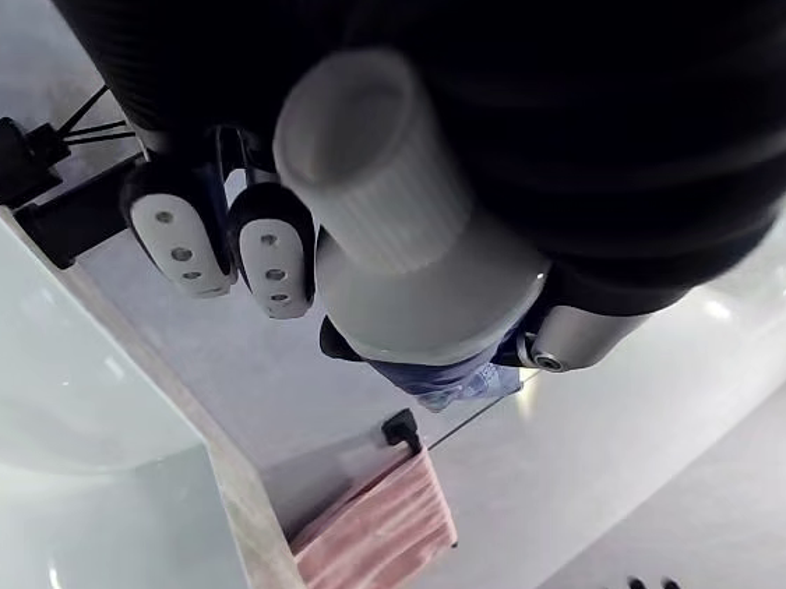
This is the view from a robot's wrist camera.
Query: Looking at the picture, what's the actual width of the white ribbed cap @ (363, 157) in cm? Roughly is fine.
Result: 2 cm.
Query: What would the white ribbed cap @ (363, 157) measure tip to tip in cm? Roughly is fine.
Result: 3 cm.
